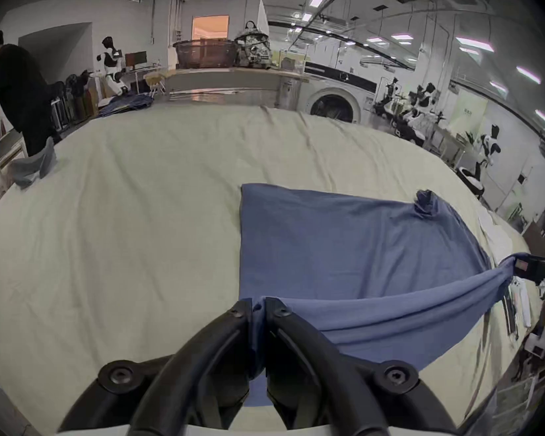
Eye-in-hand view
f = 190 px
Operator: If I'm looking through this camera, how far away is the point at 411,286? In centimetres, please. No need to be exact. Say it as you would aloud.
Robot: Twenty-four centimetres
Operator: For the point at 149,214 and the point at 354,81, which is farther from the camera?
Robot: The point at 354,81
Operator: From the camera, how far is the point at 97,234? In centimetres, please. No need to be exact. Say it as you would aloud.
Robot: Nineteen centimetres
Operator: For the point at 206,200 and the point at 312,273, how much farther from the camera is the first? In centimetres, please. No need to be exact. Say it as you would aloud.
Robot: Five centimetres
